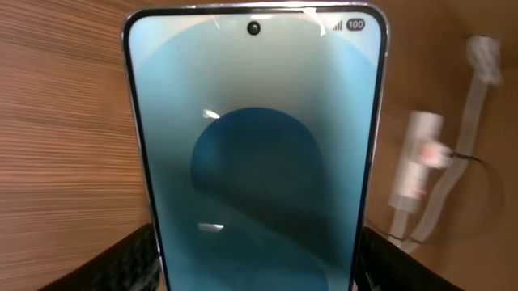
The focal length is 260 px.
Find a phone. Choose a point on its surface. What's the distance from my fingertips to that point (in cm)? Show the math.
Where the fingertips would meet: pixel (257, 238), depth ≈ 9.5 cm
Phone: pixel (256, 75), depth ≈ 7.3 cm
Ahead = object depth - fingertip depth = 7.3 - 9.5 = -2.2 cm
Right of the fingertips ≈ 0.0 cm
Down from the fingertips ≈ -5.3 cm
Straight-line distance = sqrt(ahead^2 + right^2 + down^2) = sqrt((-2.2)^2 + 0.0^2 + (-5.3)^2) = 5.7 cm
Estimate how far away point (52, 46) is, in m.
0.185
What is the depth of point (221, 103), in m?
0.075
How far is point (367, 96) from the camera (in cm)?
7.4
